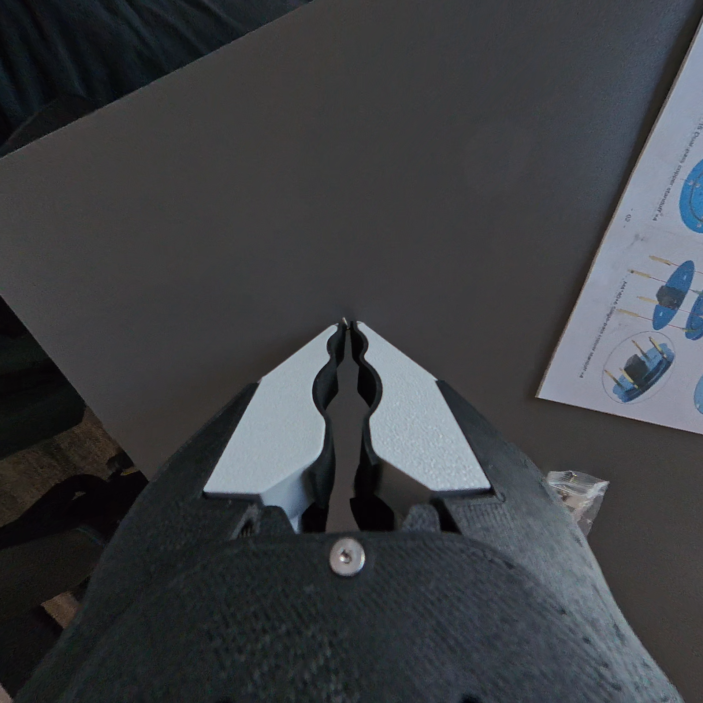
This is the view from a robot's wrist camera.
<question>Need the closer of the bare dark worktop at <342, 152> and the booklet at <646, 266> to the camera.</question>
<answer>bare dark worktop</answer>
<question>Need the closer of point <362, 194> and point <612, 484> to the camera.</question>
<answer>point <362, 194></answer>
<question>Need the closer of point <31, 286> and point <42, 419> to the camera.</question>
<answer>point <31, 286></answer>
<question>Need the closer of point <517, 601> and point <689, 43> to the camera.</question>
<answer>point <517, 601></answer>
